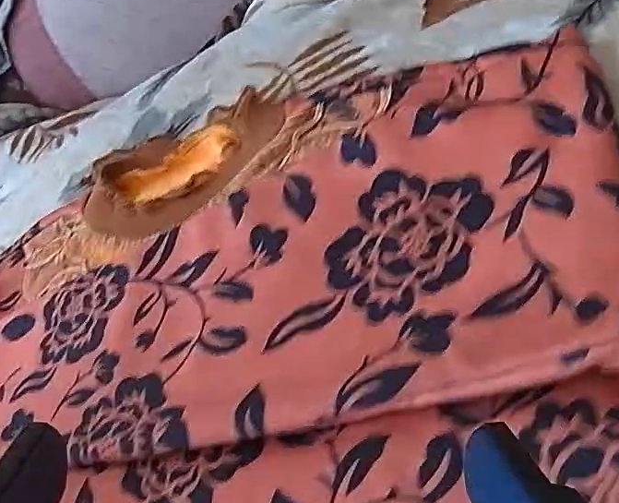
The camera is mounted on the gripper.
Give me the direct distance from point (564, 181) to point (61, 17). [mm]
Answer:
543 millimetres
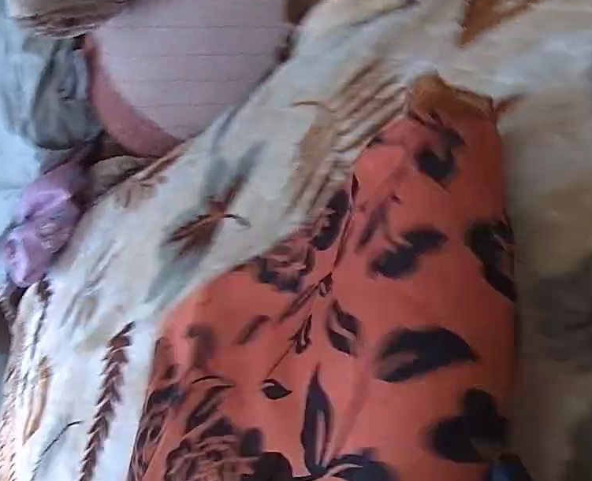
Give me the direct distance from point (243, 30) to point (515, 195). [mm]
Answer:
365 millimetres
